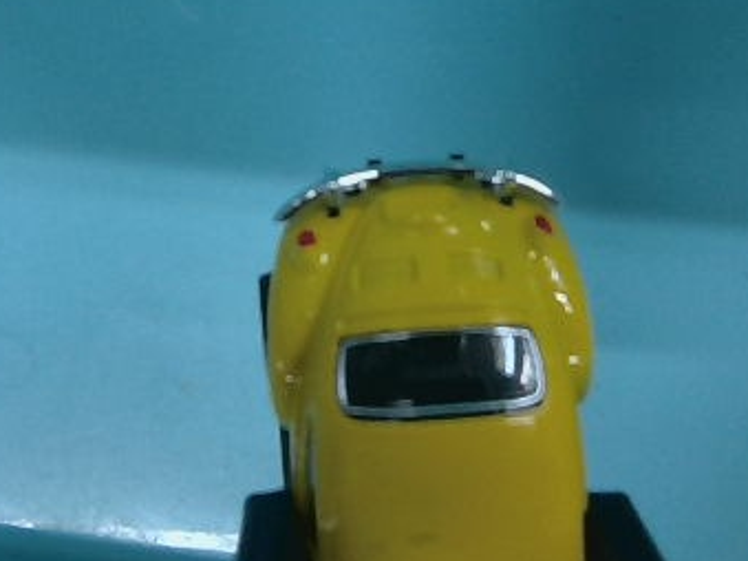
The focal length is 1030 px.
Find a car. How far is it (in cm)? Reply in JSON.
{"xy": [429, 321], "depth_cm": 13.6}
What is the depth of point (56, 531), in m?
0.257
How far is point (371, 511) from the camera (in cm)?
13.3
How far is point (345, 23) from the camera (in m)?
0.219
